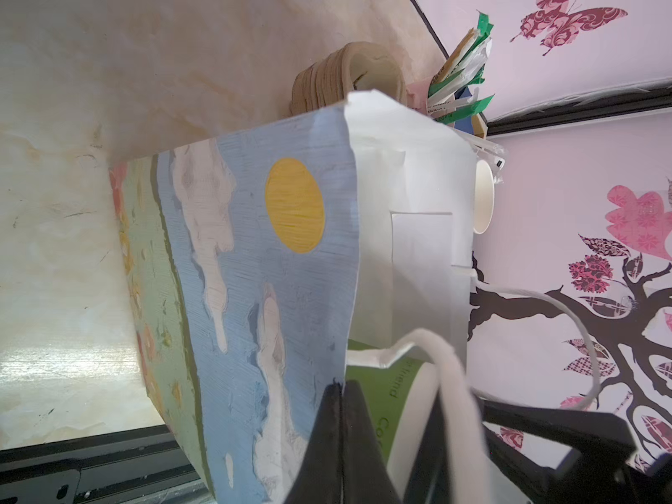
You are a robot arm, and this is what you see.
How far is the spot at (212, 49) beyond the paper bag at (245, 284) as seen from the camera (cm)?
around 18.0cm
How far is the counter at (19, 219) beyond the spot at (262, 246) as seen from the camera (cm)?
around 11.2cm
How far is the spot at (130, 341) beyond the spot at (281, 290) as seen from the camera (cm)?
around 17.5cm
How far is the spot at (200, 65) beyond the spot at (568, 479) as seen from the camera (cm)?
around 14.2cm
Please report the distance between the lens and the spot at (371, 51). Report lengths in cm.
around 29.1cm
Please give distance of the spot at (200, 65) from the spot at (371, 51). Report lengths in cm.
around 18.2cm
